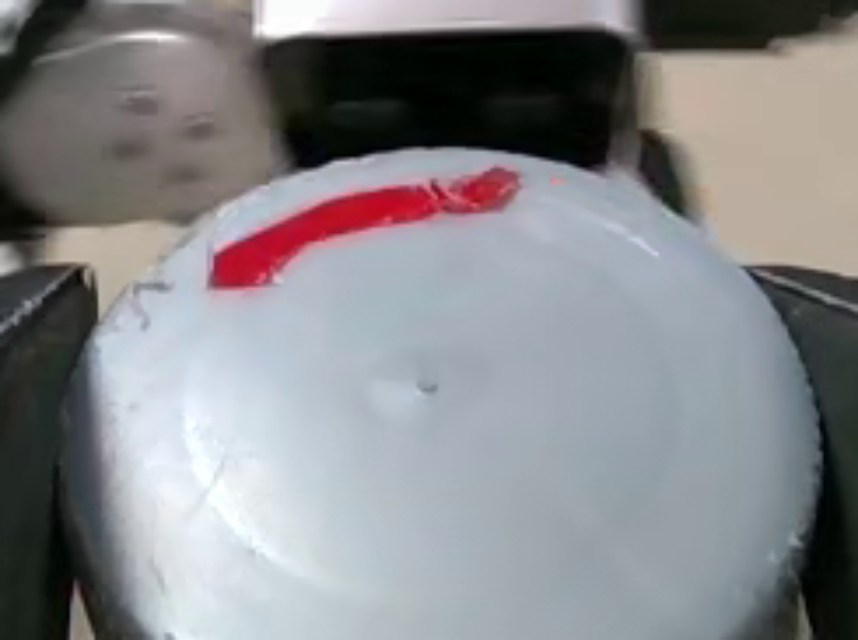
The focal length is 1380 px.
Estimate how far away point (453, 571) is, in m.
0.077
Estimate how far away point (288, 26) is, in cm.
13.7
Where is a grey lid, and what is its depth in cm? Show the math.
Pixel: (446, 431)
Edge pixels: (68, 489), (814, 489)
Size in pixels = 814 - 68 = 746 px
Physical size ≈ 4.5 cm
Depth = focal length · physical size / size in pixels = 1380 · 4.5 / 746 = 8.3 cm
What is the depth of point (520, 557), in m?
0.077
